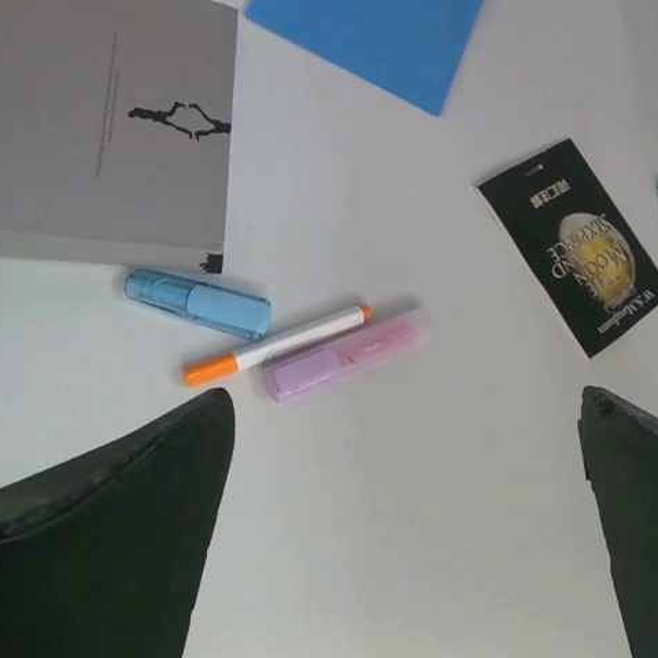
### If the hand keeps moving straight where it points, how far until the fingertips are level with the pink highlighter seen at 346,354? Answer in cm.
Approx. 14.7 centimetres.

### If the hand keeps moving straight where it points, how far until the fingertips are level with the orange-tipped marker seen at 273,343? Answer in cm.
Approx. 14.5 centimetres.

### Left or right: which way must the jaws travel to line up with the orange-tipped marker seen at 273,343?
Left.

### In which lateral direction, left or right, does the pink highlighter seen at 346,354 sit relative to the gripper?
Left.

